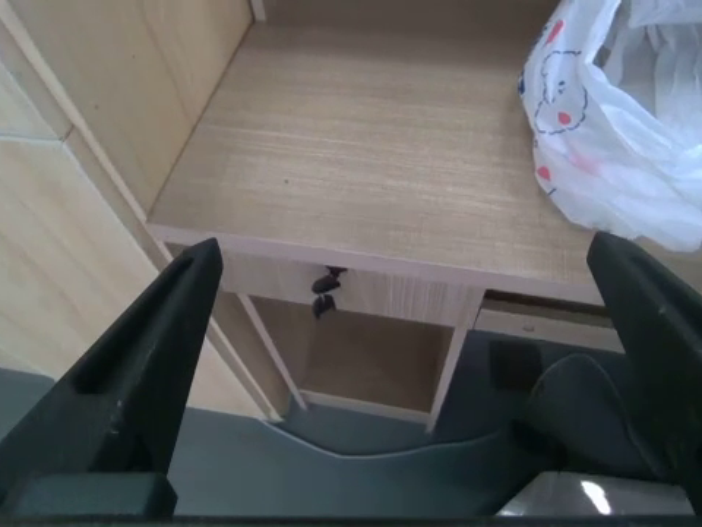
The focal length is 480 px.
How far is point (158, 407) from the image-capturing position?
92 millimetres

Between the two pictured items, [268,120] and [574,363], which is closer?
[268,120]

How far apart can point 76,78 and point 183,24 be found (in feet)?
0.531

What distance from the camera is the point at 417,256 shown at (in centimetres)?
41.0

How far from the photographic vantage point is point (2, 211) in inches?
17.42

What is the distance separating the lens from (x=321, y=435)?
102.8 cm

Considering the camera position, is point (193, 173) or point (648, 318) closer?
point (648, 318)

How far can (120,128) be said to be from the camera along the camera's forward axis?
39.4 cm

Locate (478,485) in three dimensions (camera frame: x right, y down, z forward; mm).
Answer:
(260, 452, 959)

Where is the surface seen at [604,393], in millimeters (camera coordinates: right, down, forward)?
(563, 288, 1045)

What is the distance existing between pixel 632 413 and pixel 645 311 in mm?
1111

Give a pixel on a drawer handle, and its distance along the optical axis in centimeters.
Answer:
(322, 289), 45.6 centimeters

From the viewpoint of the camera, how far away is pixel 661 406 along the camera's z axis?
0.097 m

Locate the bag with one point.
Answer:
(651,117)

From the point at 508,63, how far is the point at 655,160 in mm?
269

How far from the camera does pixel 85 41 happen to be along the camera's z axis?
0.344 meters

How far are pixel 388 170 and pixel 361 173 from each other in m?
0.026

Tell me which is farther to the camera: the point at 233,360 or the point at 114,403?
the point at 233,360

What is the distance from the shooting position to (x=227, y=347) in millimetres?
700
